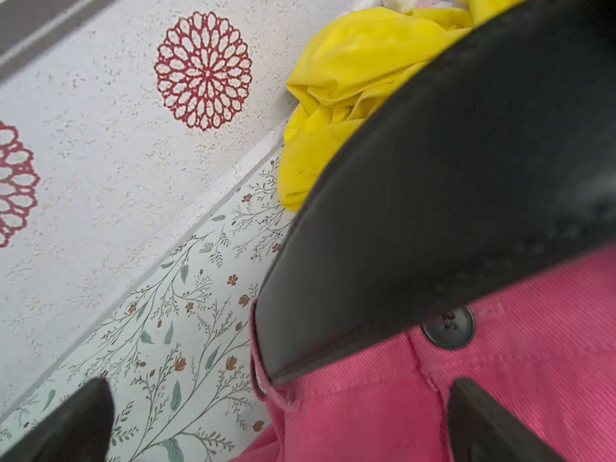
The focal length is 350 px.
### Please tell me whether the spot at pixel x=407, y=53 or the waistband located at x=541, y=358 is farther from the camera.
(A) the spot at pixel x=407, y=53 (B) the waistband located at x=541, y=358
A

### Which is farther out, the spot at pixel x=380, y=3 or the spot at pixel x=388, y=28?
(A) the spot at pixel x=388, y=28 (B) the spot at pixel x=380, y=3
B

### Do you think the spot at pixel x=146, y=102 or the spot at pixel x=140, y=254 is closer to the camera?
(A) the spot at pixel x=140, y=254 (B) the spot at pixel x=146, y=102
B

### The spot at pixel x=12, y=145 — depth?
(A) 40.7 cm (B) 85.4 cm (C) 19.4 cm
A

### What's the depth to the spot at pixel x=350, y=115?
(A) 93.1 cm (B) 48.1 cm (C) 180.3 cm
B

